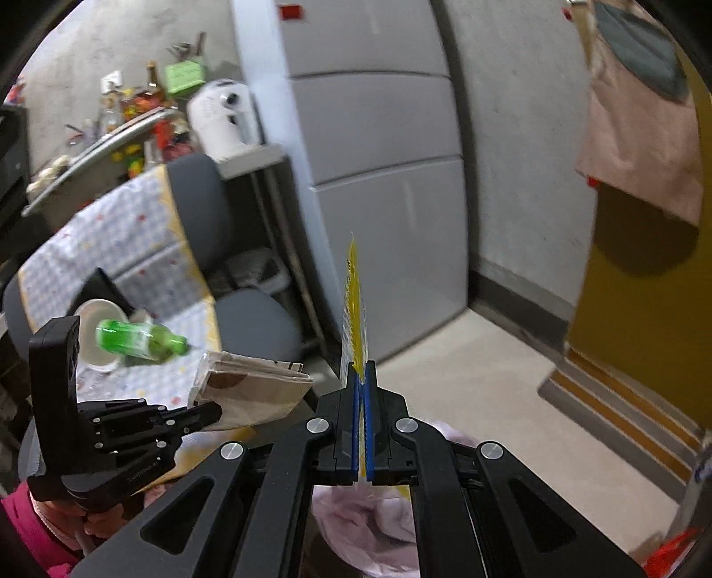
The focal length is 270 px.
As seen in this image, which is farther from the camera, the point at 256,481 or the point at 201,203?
the point at 201,203

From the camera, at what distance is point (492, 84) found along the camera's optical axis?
55.4cm

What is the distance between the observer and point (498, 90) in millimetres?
551

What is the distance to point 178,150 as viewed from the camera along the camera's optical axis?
0.586 meters

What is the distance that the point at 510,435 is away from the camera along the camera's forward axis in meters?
0.595

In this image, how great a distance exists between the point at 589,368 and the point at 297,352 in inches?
35.18

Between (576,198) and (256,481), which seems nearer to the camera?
(256,481)

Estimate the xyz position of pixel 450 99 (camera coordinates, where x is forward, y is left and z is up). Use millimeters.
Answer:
(613, -269, 602)

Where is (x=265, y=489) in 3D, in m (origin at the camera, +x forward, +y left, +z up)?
(0.051, 0.022, -0.044)

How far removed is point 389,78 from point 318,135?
10.09 inches

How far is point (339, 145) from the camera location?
54.6 centimetres

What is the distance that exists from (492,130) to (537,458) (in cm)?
95.3

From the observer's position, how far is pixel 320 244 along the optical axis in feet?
2.288

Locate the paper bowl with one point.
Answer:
[96,329]

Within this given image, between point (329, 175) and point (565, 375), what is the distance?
901 millimetres

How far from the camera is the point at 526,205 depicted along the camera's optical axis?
0.695 m

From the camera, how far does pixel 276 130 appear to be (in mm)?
626

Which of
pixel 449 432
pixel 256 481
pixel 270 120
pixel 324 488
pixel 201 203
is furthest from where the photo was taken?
pixel 270 120

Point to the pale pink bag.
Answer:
(370, 520)
